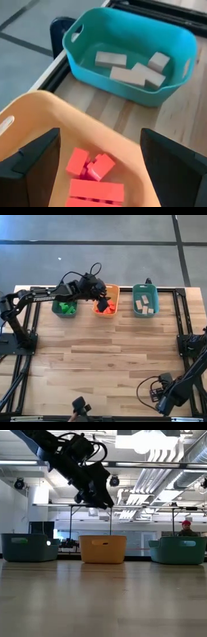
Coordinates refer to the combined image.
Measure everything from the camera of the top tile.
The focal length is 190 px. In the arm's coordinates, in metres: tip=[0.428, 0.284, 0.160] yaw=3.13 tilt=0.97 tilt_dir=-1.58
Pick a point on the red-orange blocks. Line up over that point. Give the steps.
Red-orange blocks: pixel (94, 176)
Going straight down, the gripper lands at: (97, 189)
Error right in the picture ≈ -0.003 m
Error up in the picture ≈ 0.015 m
Picture right, in the arm's axes = (cos(yaw), sin(yaw)) = (cos(3.13), sin(3.13)) = (-1.000, 0.012)
Picture up, in the arm's axes = (-sin(yaw), cos(yaw)) = (-0.012, -1.000)
Move = error right × picture right + error up × picture up = -0.003 × (-1.000, 0.012) + 0.015 × (-0.012, -1.000) = (0.003, -0.015) m
Target = tip + move = (0.428, 0.284) + (0.003, -0.015) = (0.431, 0.269) m
Distance to move = √(0.003² + (-0.015)²) = 0.015 m
Lined up before the move (within 0.02 m)? 0.015 < 0.02, so yes
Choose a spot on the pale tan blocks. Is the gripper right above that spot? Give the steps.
Pale tan blocks: pixel (128, 76)
Going straight down, the gripper lands at: (97, 189)
Error right in the picture ≈ 0.059 m
Error up in the picture ≈ 0.182 m
Picture right, in the arm's axes = (cos(yaw), sin(yaw)) = (cos(3.13), sin(3.13)) = (-1.000, 0.012)
Picture up, in the arm's axes = (-sin(yaw), cos(yaw)) = (-0.012, -1.000)
Move = error right × picture right + error up × picture up = 0.059 × (-1.000, 0.012) + 0.182 × (-0.012, -1.000) = (-0.061, -0.181) m
Target = tip + move = (0.428, 0.284) + (-0.061, -0.181) = (0.367, 0.103) m
Distance to move = √((-0.061)² + (-0.181)²) = 0.191 m
Lined up (within 0.02 m)? 0.191 ≥ 0.02, so no
